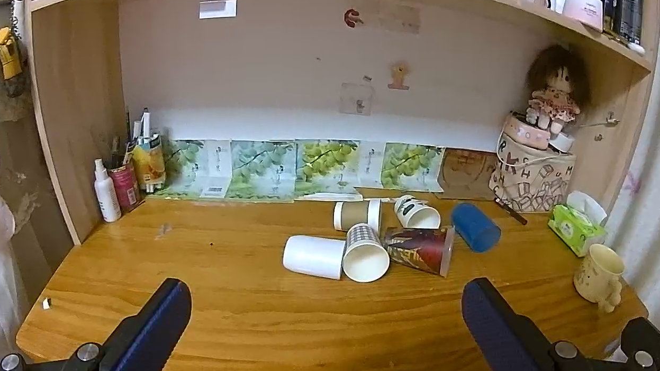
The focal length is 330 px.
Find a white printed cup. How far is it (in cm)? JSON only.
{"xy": [416, 211], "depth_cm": 57.4}
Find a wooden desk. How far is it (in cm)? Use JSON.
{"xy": [270, 332], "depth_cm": 40.1}
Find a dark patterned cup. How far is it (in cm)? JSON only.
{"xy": [421, 250], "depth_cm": 48.7}
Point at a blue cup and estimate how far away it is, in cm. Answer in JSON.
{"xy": [476, 228], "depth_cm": 55.4}
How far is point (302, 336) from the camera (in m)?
0.399
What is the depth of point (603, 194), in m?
0.559
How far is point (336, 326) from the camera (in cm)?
41.7
